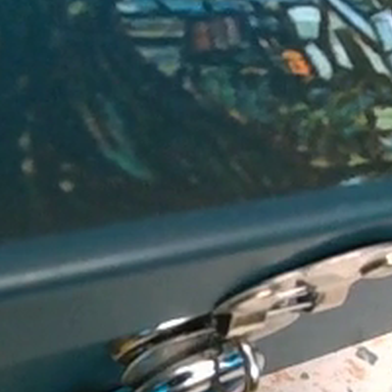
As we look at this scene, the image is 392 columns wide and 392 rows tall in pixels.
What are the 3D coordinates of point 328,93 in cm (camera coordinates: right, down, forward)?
(1.2, -0.9, 7.1)

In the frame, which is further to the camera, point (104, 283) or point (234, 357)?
point (234, 357)

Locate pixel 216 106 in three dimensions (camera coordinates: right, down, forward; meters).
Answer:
(0.002, -0.007, 0.065)

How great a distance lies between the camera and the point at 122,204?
5.7cm

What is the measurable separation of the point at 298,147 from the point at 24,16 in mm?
25

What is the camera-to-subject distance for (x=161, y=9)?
0.068 meters

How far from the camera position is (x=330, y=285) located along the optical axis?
75 millimetres

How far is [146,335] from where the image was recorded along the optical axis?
0.254 feet

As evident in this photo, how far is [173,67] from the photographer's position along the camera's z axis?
65 mm

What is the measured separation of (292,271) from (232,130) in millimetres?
15

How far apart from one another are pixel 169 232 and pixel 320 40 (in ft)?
0.092

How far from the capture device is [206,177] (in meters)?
0.061

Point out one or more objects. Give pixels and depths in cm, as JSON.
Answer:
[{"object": "silvery hasp", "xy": [318, 285], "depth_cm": 7.4}]

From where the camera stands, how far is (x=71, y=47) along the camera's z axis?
0.203ft

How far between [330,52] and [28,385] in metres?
0.045

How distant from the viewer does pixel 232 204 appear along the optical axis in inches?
2.38
